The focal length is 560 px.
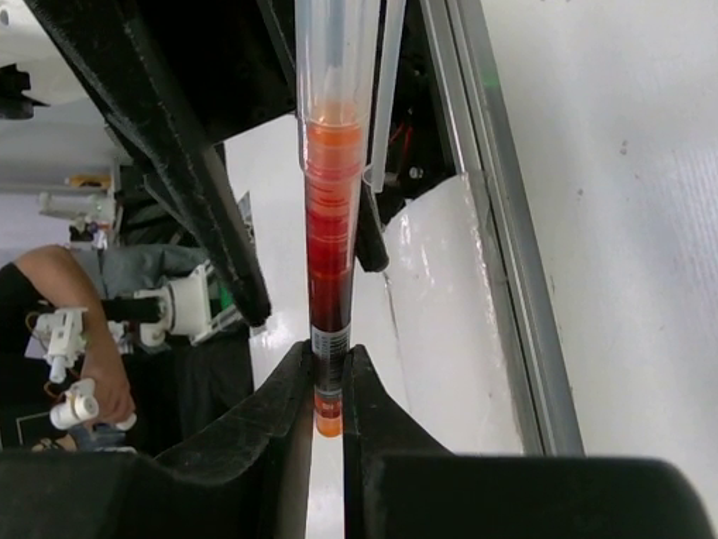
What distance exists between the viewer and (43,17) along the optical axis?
0.115 meters

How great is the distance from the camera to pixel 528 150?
1.367ft

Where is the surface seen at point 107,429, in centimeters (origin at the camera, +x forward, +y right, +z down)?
(101.8, -47.0, 30.0)

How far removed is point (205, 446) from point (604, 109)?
0.360 metres

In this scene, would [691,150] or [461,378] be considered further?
[461,378]

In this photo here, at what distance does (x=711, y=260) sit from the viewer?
30.5 cm

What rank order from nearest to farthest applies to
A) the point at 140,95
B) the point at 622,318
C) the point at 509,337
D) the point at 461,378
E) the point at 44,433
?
the point at 140,95 < the point at 622,318 < the point at 509,337 < the point at 461,378 < the point at 44,433

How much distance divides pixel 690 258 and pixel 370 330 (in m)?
0.354

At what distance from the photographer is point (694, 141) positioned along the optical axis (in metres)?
0.312

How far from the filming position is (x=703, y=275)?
1.013ft

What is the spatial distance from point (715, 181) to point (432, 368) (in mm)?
284

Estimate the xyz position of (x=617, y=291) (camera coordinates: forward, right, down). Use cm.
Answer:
(35.5, 16.5, 1.4)

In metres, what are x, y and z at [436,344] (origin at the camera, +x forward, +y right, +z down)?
(0.507, 0.071, 0.069)

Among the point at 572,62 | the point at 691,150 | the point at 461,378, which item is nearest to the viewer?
the point at 691,150

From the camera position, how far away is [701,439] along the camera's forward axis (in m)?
0.310

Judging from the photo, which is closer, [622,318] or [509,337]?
[622,318]

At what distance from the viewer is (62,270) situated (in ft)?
3.260

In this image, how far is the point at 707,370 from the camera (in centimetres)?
30.7

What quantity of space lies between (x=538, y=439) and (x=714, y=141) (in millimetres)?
233

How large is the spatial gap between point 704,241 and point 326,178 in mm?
288

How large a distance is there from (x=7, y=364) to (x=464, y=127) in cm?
92.2

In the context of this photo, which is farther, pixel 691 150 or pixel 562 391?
pixel 562 391

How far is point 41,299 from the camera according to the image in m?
0.991
